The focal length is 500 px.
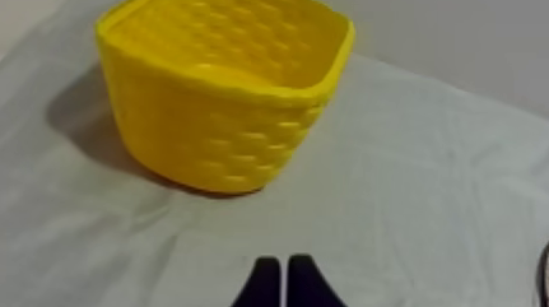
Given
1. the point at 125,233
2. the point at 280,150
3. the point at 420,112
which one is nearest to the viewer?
the point at 125,233

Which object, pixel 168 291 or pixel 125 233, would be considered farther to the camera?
pixel 125 233

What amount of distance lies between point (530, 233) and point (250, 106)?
0.333 metres

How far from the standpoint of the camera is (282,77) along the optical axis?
0.550 metres

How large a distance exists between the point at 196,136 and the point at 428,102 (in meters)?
0.383

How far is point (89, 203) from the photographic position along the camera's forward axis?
0.363 metres

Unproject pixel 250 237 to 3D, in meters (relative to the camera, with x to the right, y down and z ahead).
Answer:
(-0.019, 0.065, 0.378)

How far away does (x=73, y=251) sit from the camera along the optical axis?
324mm

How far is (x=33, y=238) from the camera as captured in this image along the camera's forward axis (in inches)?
12.64

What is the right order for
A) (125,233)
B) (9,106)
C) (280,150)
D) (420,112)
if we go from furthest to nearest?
(420,112), (9,106), (280,150), (125,233)

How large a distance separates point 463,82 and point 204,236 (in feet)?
1.600

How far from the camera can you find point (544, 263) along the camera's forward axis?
1.382 ft

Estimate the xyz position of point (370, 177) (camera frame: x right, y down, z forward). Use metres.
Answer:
(0.092, 0.023, 0.472)

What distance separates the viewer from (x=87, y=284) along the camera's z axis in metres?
0.306

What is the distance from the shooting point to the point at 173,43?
0.508m

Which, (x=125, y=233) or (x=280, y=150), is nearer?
(x=125, y=233)

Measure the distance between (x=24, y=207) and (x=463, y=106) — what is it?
557 mm

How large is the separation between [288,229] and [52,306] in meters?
0.193

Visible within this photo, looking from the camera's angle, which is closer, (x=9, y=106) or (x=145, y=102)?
(x=145, y=102)

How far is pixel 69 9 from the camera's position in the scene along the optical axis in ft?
1.965

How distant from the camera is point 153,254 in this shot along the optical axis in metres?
0.341

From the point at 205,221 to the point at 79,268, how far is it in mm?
107

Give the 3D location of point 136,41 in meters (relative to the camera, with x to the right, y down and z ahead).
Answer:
(-0.126, -0.103, 0.432)
